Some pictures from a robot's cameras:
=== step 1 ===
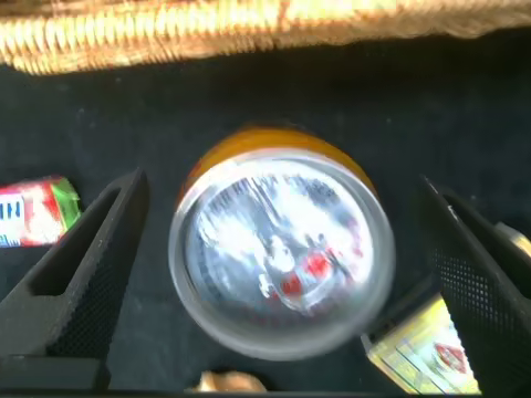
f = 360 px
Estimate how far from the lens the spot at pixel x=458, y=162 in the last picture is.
approximately 17.1 cm
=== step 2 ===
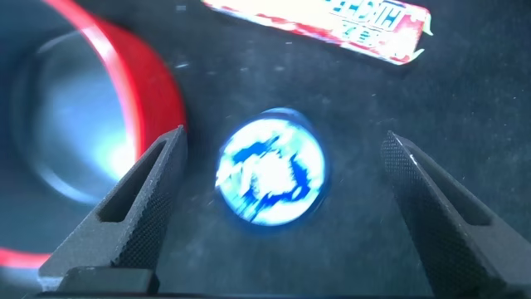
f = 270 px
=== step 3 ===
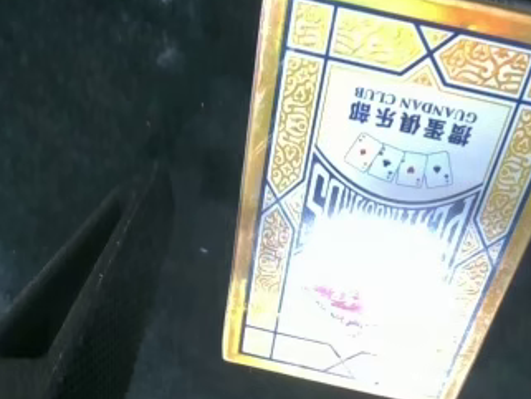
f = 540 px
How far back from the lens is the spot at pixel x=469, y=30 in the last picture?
approximately 9.1 cm
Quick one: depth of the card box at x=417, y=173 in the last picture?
approximately 10.4 cm
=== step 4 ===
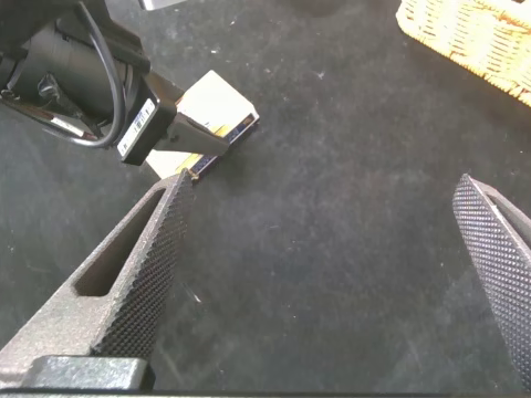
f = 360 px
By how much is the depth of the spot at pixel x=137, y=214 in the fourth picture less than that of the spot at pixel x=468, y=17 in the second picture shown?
4.1 cm
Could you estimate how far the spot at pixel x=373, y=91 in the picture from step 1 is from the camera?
approximately 16.4 cm
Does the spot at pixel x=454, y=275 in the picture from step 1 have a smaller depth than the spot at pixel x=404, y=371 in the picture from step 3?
yes
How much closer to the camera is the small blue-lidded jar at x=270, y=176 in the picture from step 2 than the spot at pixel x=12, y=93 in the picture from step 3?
2.8 cm
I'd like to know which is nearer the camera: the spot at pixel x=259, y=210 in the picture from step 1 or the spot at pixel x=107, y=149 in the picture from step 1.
the spot at pixel x=259, y=210 in the picture from step 1
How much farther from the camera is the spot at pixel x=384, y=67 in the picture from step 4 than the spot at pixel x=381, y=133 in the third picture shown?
19.3 cm
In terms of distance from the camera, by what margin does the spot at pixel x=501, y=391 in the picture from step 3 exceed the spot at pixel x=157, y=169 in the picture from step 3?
approximately 2.4 cm
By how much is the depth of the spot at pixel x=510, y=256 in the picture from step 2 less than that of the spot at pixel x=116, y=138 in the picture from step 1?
9.9 cm
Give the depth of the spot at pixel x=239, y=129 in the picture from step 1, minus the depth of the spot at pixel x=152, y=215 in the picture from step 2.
8.0 cm
